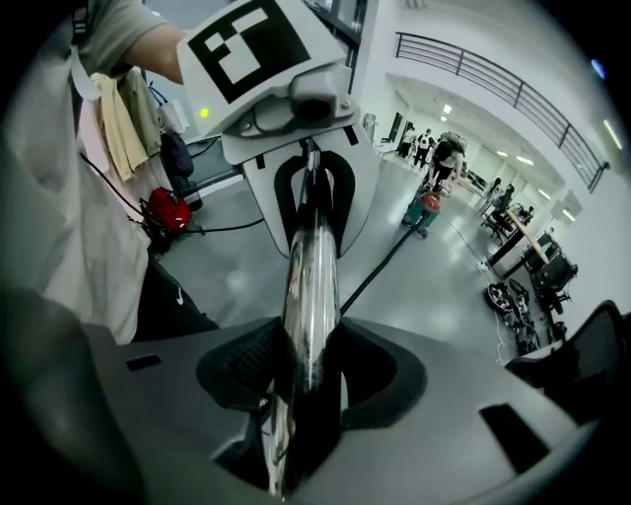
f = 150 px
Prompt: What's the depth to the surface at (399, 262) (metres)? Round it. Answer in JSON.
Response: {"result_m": 1.26}

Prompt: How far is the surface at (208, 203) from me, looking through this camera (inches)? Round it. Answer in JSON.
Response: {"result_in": 60}

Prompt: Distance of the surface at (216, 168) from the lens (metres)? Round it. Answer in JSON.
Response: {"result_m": 1.64}

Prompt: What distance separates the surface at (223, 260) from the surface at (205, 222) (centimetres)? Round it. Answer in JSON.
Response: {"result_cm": 58}

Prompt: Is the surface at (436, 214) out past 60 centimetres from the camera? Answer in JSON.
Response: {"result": true}

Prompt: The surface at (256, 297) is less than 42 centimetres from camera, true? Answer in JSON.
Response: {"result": false}

